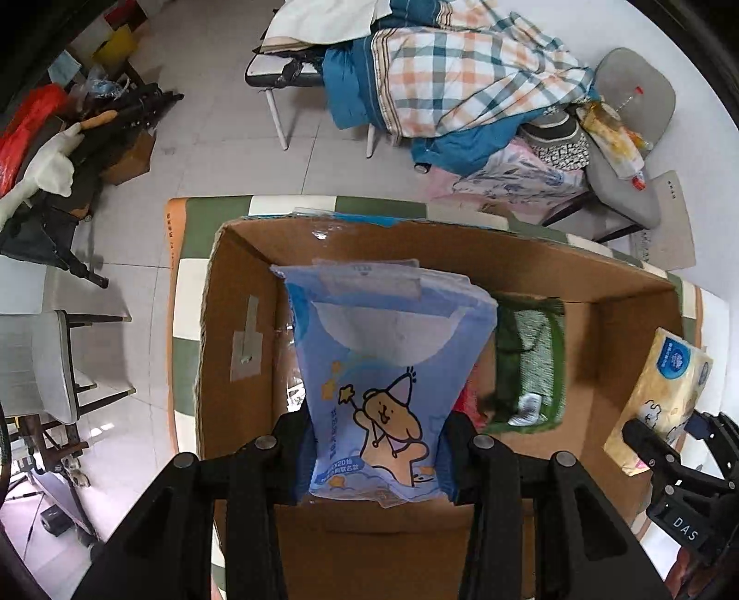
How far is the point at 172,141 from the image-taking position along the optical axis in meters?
0.951

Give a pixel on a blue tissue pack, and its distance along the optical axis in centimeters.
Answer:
[384, 365], 8.8 centimeters

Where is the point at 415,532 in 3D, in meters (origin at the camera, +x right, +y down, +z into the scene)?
(0.043, 0.217, 0.218)

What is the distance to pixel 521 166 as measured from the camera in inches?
25.97

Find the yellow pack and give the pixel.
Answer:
(665,393)

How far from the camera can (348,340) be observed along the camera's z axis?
8.8 cm

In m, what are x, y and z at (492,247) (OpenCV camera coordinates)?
(0.063, -0.035, 0.137)

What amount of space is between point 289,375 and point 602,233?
1.469 meters

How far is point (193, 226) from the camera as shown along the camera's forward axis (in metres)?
0.233

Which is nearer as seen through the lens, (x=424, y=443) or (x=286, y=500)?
(x=286, y=500)

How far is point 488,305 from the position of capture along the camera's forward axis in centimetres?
8.3

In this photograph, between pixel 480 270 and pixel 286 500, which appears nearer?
pixel 286 500

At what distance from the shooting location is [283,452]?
73 millimetres

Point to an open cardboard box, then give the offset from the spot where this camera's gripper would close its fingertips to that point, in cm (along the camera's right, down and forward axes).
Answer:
(462,259), offset (5.3, -6.7, 2.6)

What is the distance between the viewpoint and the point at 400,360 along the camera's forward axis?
88mm

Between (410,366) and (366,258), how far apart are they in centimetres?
9.3

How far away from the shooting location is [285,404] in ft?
0.719

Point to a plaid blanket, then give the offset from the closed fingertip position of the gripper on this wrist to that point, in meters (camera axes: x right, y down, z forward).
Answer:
[462, 79], offset (0.204, -0.565, 0.320)

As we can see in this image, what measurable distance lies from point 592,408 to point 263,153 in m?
1.262

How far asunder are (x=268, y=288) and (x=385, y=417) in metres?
0.142

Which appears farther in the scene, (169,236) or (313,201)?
(169,236)
